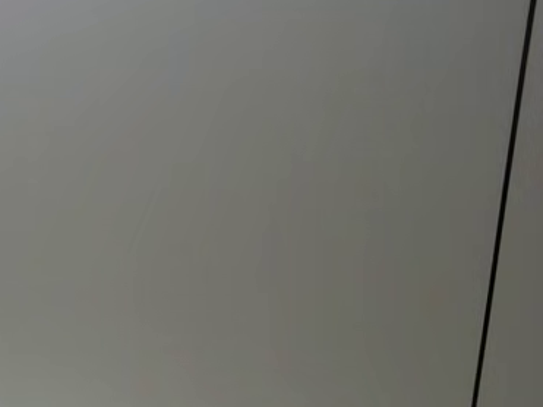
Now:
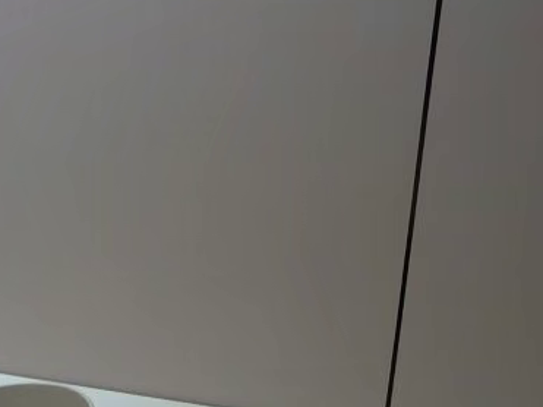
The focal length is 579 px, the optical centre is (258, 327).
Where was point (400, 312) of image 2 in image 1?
[472, 393]
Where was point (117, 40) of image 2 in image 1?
[187, 115]
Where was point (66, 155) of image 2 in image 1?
[131, 225]
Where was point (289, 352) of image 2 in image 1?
out of view
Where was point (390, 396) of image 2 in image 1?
out of view
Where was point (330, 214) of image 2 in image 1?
[399, 290]
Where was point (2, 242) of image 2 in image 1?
[63, 308]
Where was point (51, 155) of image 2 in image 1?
[117, 225]
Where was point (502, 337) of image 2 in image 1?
out of view
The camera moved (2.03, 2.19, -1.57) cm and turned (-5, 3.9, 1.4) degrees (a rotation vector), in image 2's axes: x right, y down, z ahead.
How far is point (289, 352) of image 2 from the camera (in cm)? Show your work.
Same point in image 1: out of view, so can't triangulate
Depth by eye: about 53.5 cm
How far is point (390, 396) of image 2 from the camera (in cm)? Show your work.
Same point in image 1: out of view, so can't triangulate
Depth by eye: about 52.7 cm
